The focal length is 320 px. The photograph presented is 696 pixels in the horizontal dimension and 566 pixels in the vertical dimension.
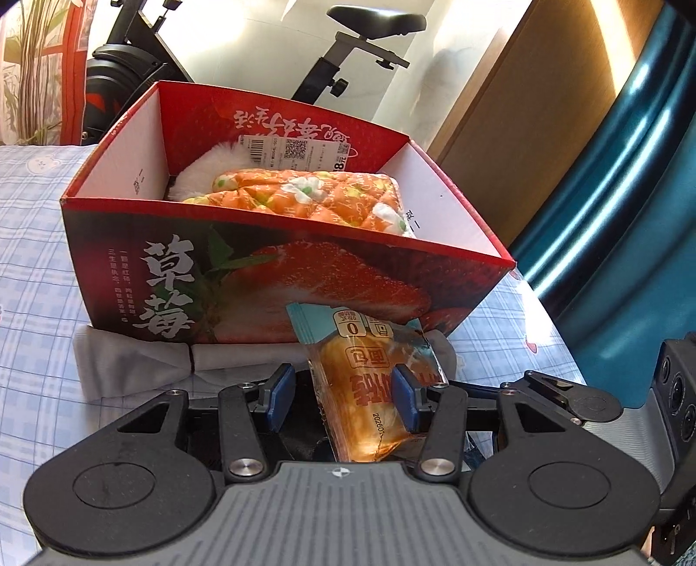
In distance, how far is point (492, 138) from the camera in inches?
20.75

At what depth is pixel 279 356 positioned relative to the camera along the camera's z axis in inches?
8.72

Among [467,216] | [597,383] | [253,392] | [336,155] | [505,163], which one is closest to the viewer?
[253,392]

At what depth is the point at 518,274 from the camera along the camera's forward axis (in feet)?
1.740

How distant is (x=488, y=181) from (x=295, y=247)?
0.584 m

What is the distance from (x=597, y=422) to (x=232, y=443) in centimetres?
20.5

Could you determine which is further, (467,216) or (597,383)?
(597,383)

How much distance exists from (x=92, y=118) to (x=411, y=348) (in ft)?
3.389

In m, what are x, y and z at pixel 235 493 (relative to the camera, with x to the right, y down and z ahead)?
(-0.020, 0.038, 0.052)

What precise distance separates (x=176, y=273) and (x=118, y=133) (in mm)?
119

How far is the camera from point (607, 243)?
20.88 inches

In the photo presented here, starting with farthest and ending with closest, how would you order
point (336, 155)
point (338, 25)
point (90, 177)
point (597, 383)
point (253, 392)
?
1. point (338, 25)
2. point (597, 383)
3. point (336, 155)
4. point (90, 177)
5. point (253, 392)

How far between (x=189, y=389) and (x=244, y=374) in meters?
0.041

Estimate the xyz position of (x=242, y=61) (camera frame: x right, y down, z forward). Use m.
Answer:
(-0.330, -0.776, 0.841)

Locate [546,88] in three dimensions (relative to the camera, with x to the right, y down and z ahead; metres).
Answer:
(0.391, -0.394, 0.433)

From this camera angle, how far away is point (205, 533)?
0.041 m

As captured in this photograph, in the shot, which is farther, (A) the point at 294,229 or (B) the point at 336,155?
(B) the point at 336,155

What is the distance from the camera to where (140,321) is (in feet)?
0.582

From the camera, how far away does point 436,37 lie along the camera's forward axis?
0.671 m

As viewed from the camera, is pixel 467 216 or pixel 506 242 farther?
pixel 506 242

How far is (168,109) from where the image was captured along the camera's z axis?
0.260m

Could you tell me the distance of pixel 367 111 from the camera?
3.367 feet

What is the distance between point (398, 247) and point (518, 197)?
0.602 meters
